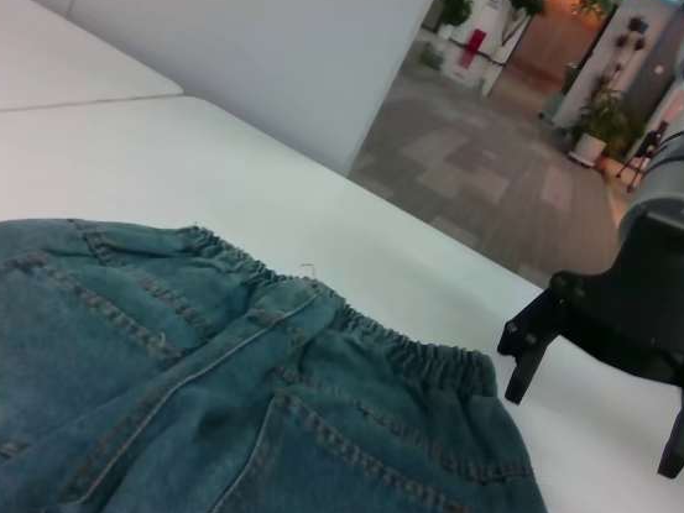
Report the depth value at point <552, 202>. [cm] 432.1
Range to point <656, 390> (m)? 0.658
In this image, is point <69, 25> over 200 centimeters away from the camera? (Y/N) N
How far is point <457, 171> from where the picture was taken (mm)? 3954
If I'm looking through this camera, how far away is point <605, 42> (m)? 5.724
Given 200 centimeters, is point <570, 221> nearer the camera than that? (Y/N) N
